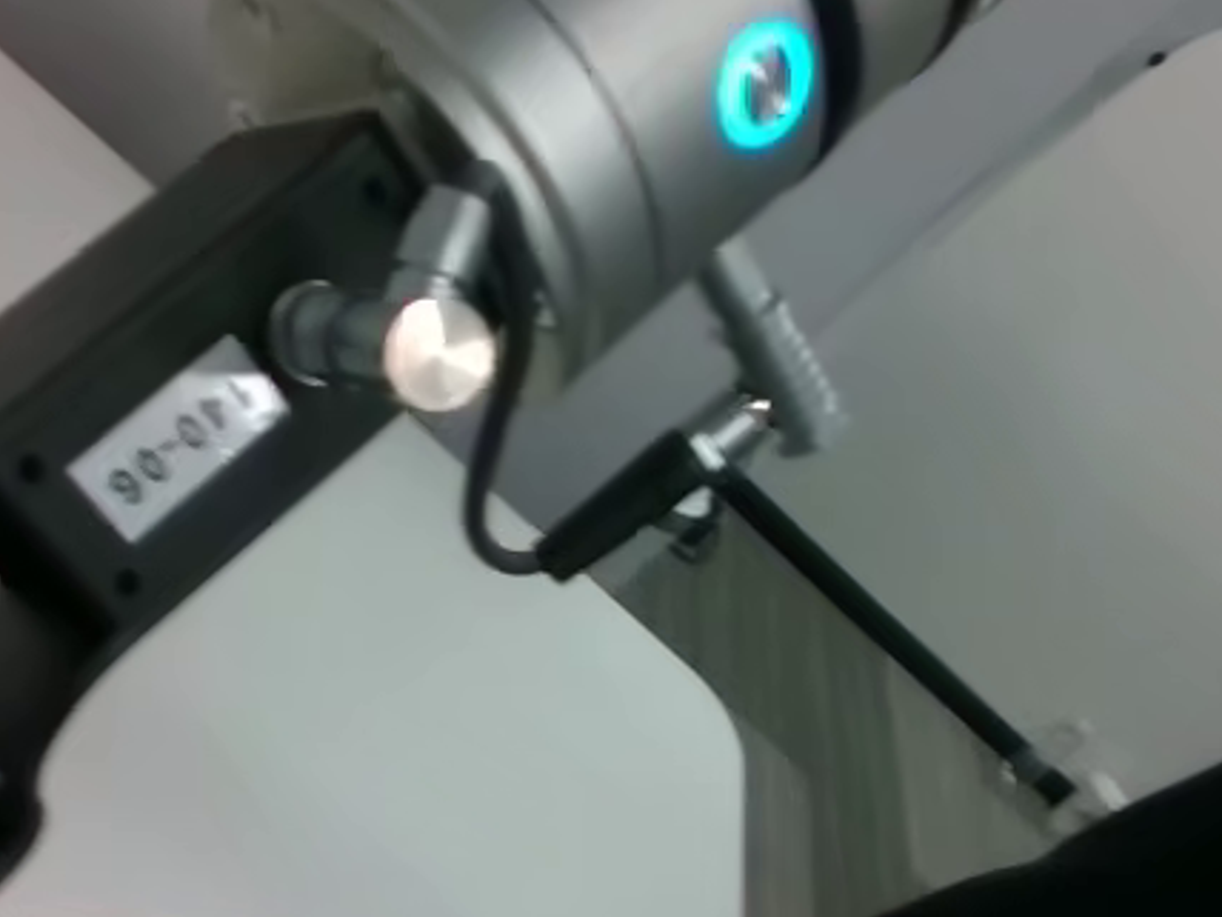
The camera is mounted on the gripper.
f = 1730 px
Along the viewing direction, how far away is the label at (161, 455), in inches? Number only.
6.2
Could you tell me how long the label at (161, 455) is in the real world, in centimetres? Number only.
2.0
